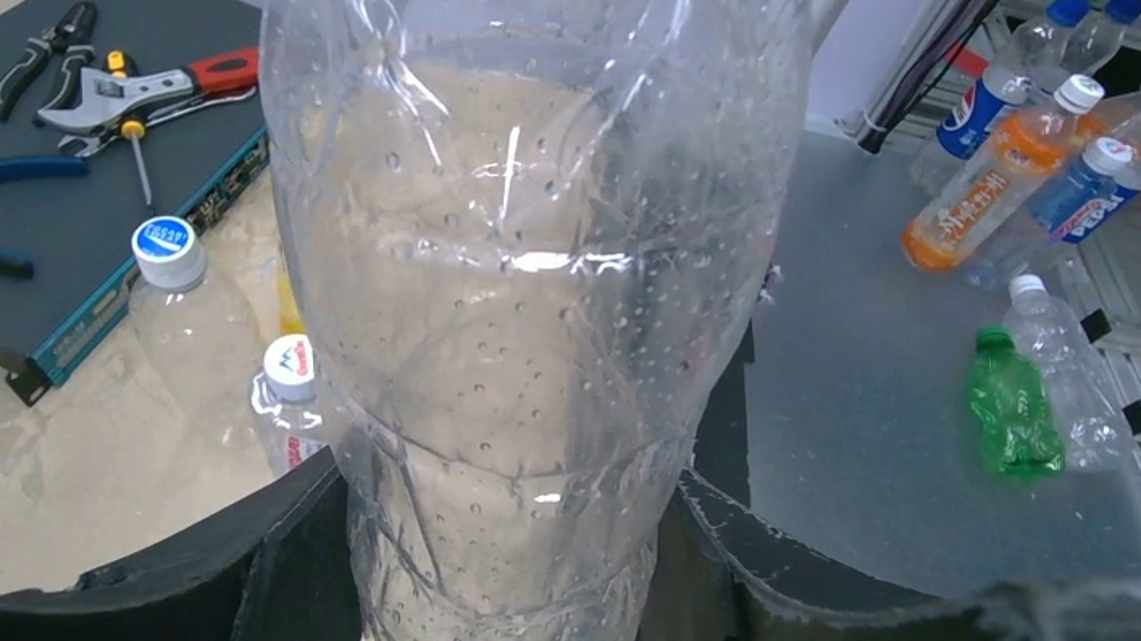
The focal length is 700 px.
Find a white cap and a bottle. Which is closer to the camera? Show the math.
White cap: at (168, 252), depth ~ 35.2 cm
Bottle: at (1023, 154), depth ~ 62.1 cm
Depths: 35.2 < 62.1
Closer to the camera: white cap
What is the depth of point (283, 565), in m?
0.084
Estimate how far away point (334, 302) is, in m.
0.087
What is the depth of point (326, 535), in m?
0.101
